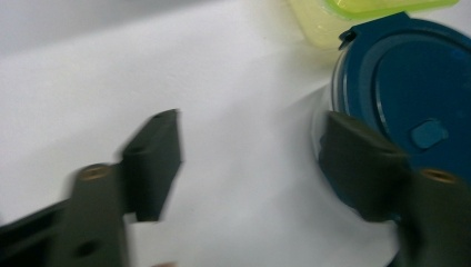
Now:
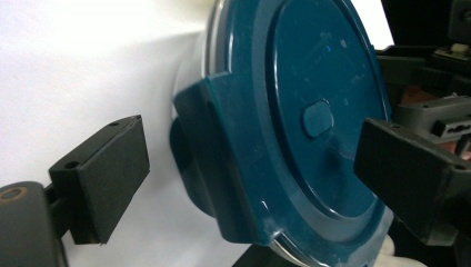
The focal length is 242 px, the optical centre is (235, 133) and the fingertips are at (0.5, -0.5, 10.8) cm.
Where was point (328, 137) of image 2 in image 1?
[442, 146]
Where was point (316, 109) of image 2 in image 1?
[423, 128]
